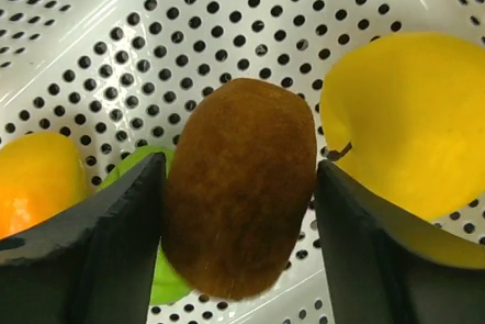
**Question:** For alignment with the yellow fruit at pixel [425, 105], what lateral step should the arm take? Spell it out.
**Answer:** Right: seven centimetres

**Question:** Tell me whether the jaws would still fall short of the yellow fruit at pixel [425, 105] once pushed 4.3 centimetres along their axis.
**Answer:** No

